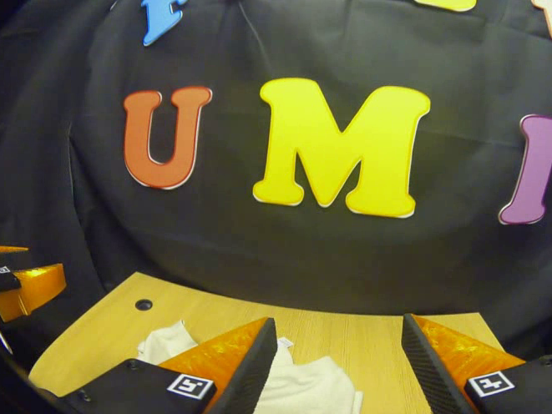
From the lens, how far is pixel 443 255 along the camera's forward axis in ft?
1.716

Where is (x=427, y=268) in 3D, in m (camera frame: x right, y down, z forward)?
(0.354, 0.172, 0.545)

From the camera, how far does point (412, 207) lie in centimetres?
51.0

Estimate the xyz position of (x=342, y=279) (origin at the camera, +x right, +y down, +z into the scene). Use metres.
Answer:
(0.157, 0.203, 0.617)

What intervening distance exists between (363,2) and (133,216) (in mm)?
870

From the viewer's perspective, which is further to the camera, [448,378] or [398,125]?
[398,125]

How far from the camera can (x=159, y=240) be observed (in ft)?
2.379

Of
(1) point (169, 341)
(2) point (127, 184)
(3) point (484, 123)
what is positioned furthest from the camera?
(2) point (127, 184)

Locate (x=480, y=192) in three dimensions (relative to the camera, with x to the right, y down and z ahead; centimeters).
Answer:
(43.8, -3.5, 45.3)

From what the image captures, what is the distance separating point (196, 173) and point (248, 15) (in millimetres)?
441

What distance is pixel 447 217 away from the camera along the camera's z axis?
493mm

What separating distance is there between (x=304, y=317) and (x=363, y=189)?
1.396 ft

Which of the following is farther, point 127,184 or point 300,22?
point 127,184

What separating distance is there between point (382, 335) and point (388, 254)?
9.89 inches

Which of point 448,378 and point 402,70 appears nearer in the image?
point 448,378

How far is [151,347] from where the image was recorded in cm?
49.0

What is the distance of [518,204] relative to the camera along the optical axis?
43.0 cm

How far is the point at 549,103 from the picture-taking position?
0.326 m

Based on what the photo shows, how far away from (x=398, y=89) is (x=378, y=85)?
1.64 inches

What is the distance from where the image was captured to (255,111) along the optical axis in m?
0.531

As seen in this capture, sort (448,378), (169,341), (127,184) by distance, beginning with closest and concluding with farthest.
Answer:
(448,378) < (169,341) < (127,184)

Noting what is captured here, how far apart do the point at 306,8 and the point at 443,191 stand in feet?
1.813

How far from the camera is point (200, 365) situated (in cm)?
9.7
